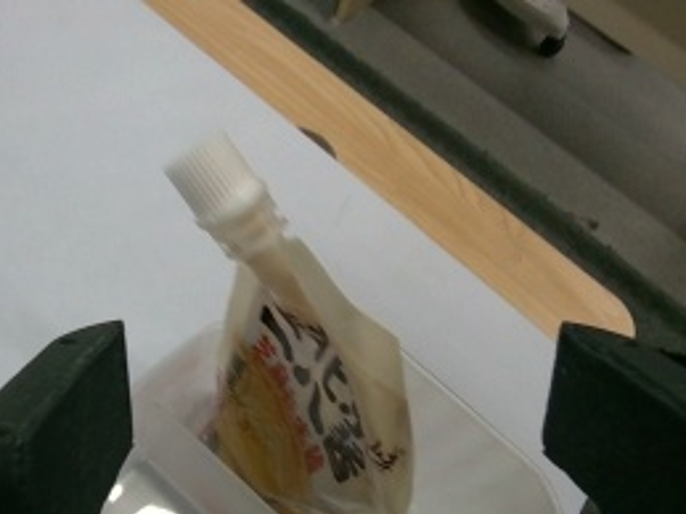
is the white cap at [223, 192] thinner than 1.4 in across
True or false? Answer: true
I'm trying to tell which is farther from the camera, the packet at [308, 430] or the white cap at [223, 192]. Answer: The packet lies farther out.
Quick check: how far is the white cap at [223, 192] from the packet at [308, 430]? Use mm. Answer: I'd say 77 mm.
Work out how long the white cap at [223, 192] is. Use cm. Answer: 2.6 cm end to end.
